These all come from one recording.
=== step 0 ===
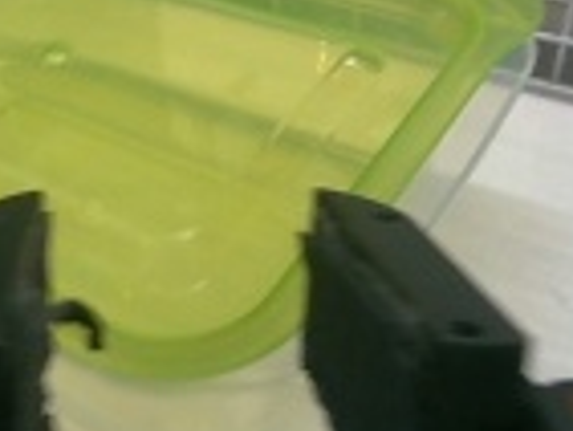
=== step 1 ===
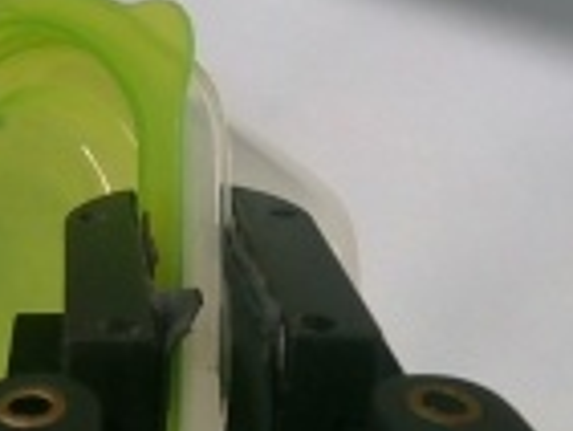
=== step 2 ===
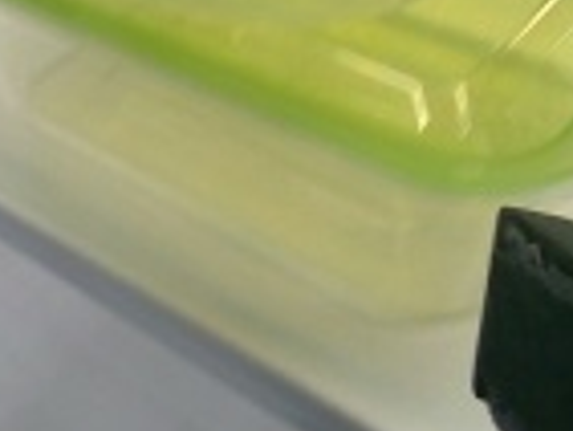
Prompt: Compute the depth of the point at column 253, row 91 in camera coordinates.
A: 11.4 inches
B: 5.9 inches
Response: B

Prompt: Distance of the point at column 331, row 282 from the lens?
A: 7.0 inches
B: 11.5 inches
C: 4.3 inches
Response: A

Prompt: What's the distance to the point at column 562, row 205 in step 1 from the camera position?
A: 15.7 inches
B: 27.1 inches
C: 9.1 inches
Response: C

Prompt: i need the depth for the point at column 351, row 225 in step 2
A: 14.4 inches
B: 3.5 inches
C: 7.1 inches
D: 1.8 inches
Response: C

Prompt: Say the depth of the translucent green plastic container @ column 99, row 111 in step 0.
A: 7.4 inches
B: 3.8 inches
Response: A

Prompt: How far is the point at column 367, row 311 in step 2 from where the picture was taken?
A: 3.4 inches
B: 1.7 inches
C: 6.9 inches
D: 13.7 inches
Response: C

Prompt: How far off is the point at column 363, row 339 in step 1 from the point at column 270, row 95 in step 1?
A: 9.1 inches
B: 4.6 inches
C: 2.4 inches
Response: A

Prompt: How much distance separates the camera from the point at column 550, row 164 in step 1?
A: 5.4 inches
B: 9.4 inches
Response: B

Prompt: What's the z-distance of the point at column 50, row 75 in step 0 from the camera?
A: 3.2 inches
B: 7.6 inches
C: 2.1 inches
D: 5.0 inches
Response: B

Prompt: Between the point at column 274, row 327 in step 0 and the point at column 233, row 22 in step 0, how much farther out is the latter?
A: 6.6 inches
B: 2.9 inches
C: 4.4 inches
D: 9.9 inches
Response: B

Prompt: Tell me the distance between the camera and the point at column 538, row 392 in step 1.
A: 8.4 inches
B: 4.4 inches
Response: A

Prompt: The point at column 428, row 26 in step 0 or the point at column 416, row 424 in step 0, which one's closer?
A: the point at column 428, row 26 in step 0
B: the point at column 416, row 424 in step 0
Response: B

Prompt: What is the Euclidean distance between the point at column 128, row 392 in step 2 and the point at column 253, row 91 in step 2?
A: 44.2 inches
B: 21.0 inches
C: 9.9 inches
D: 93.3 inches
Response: C

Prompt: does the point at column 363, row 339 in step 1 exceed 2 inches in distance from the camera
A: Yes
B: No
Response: A

